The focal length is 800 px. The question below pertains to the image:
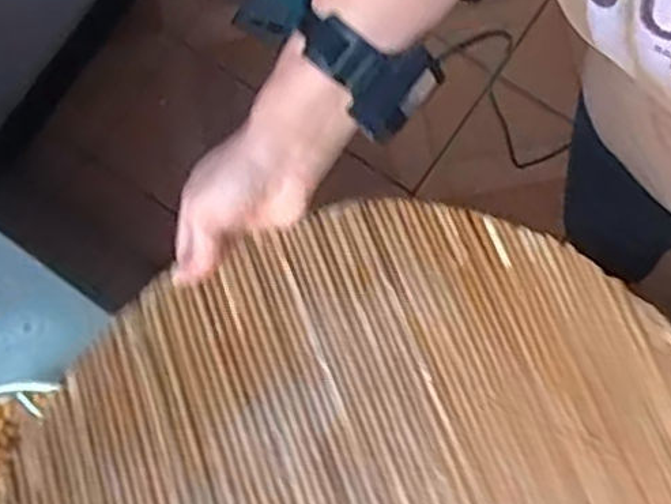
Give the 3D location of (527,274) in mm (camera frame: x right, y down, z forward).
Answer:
(153, 18, 621)

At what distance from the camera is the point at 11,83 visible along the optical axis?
173.9 centimetres

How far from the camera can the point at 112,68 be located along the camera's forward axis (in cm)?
170.9

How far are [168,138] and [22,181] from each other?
11.51 inches

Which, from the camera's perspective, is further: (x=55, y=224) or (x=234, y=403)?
(x=55, y=224)

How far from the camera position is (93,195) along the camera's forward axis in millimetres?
1638

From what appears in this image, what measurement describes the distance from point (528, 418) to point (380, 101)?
25.2cm

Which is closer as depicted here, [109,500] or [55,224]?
[109,500]

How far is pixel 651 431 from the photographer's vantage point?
568mm

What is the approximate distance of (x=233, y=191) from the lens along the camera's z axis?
0.594 metres

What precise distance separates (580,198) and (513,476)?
430mm

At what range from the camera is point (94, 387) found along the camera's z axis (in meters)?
0.608

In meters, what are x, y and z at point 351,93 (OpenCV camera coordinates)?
(0.014, -0.113, 0.576)

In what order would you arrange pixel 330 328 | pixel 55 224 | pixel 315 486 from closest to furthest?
pixel 315 486
pixel 330 328
pixel 55 224

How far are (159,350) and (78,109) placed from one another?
1158 millimetres

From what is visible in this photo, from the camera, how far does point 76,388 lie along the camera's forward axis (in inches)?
23.97

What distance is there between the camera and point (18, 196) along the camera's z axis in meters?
1.561

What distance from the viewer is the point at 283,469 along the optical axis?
1.867ft

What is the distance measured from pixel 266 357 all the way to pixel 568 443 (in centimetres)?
23.2

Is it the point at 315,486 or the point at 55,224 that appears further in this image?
the point at 55,224

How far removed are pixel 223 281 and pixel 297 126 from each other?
138mm

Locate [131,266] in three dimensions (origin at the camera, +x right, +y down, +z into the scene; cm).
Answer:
(-39.8, 3.0, 168.6)

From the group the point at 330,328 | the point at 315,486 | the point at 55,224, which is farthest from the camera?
the point at 55,224
